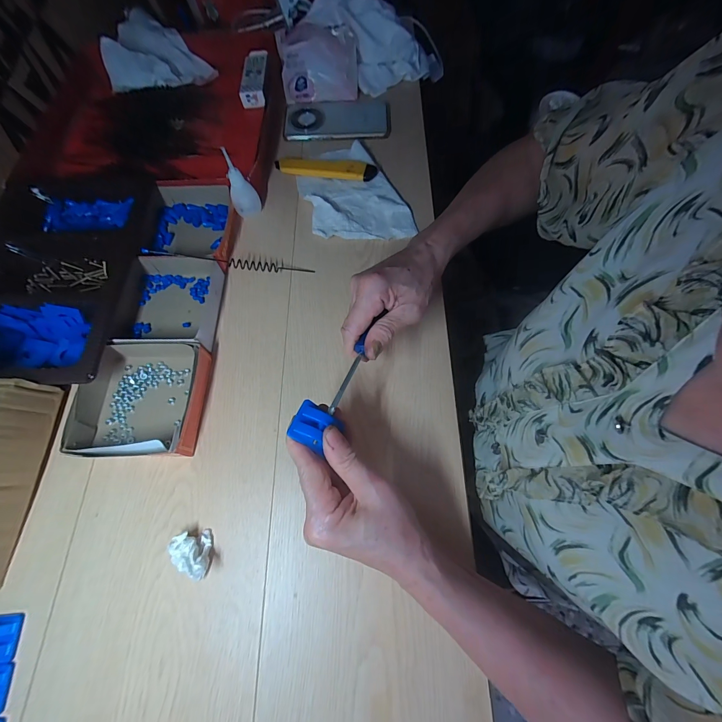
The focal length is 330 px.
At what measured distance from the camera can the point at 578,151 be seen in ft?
1.022

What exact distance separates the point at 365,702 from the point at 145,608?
0.690 ft

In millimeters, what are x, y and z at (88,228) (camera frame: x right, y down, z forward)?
(-379, -185, 459)

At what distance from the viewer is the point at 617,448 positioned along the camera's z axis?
21.3 centimetres

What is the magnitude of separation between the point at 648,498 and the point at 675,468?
2.4cm

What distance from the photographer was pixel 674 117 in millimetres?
224

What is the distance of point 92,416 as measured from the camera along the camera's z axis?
0.365m

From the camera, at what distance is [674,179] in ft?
0.693

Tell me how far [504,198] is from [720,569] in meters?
0.327

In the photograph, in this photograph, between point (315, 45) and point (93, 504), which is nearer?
point (93, 504)

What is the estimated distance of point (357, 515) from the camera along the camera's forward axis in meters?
0.247

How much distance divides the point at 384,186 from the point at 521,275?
1.187ft

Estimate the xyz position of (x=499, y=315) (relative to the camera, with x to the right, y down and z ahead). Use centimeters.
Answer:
(47.3, -15.4, 113.0)

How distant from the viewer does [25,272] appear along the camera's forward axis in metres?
0.435

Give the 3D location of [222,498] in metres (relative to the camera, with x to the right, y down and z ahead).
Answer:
(-0.140, 0.140, 0.335)

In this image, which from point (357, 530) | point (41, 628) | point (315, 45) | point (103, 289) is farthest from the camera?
point (315, 45)

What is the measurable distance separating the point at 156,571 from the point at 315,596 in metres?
0.155

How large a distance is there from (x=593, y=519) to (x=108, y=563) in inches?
16.36

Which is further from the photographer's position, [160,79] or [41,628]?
[160,79]

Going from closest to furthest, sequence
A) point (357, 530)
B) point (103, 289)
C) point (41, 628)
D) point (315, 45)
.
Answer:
point (357, 530) → point (41, 628) → point (103, 289) → point (315, 45)

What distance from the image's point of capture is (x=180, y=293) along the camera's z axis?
1.395 feet

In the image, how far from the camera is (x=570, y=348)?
0.848ft

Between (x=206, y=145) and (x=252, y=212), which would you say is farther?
(x=206, y=145)
